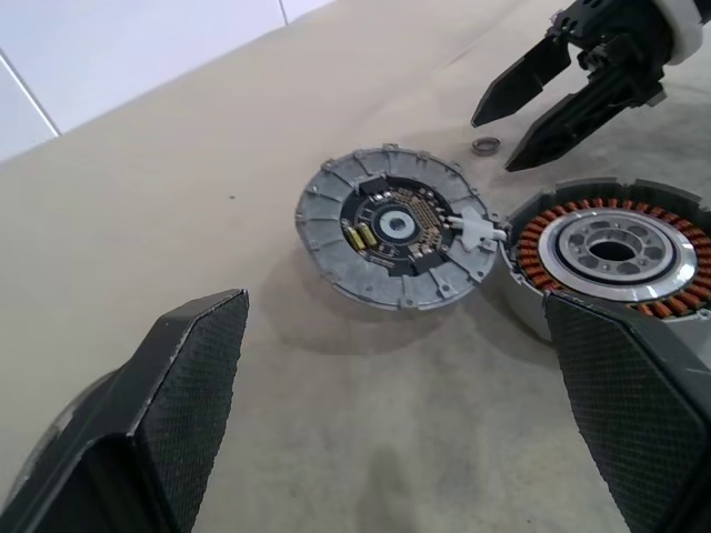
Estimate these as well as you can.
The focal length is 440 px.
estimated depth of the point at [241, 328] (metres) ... 0.099
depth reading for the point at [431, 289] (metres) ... 0.152
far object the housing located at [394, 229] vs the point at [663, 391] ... housing located at [394, 229]
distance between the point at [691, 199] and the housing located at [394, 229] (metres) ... 0.118
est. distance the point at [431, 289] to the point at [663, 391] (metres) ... 0.092
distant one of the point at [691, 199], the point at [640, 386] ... point at [691, 199]
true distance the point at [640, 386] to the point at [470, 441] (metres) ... 0.091
